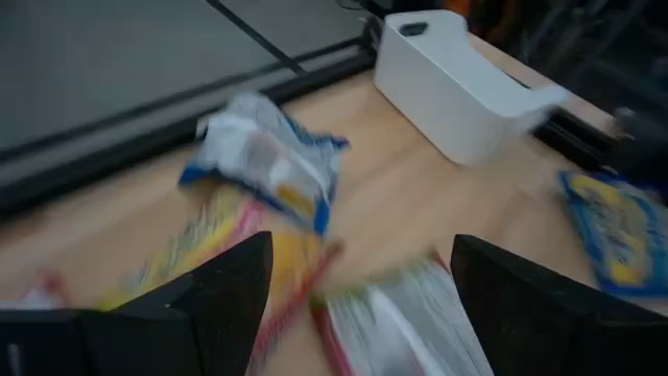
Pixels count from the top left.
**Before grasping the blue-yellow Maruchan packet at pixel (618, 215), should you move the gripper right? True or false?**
True.

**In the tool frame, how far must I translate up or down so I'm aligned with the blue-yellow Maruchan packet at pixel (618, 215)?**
It's 8.2 centimeters down.

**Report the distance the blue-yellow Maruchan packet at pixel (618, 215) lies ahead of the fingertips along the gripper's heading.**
I'd say 21.2 centimeters.

